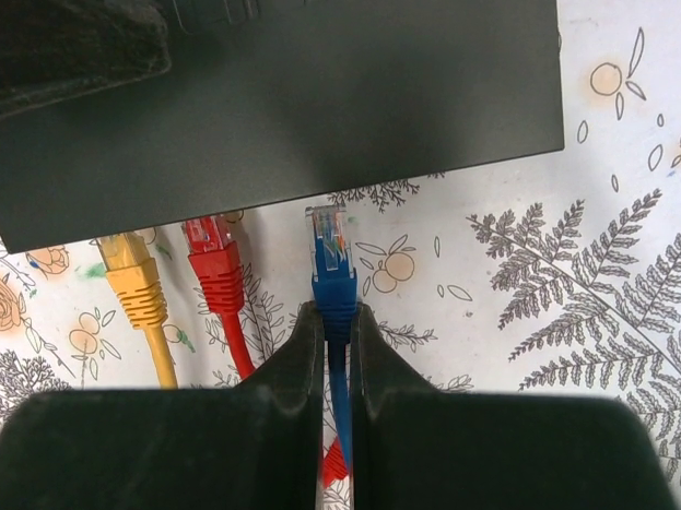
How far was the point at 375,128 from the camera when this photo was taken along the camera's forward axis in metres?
0.106

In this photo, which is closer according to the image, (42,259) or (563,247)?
(563,247)

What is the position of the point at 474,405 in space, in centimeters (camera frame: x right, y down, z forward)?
(1.1, 1.2, 3.4)

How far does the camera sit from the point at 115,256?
13.4 cm

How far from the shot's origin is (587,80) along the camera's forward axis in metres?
0.118

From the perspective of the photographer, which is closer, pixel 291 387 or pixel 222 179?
pixel 291 387

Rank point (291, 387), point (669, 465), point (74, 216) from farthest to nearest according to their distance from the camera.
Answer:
point (669, 465)
point (74, 216)
point (291, 387)

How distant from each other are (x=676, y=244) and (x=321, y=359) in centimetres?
11.3

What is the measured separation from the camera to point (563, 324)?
0.141m

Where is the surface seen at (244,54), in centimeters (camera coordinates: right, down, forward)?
(-2.3, -4.9, 10.4)

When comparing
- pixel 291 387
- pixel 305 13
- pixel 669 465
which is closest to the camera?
pixel 291 387

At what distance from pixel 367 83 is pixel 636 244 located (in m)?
0.096

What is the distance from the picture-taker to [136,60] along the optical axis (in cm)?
7.4

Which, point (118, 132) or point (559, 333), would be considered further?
point (559, 333)

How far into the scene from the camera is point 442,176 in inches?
5.23

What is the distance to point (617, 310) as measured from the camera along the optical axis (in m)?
0.136

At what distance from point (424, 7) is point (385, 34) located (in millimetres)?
10

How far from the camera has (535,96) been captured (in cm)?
9.9

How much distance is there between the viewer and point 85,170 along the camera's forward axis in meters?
0.118

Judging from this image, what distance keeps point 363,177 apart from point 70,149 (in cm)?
8.0

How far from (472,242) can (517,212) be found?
0.054ft

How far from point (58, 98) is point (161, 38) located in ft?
0.067

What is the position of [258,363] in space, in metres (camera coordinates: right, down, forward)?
(-0.032, 0.042, 0.167)
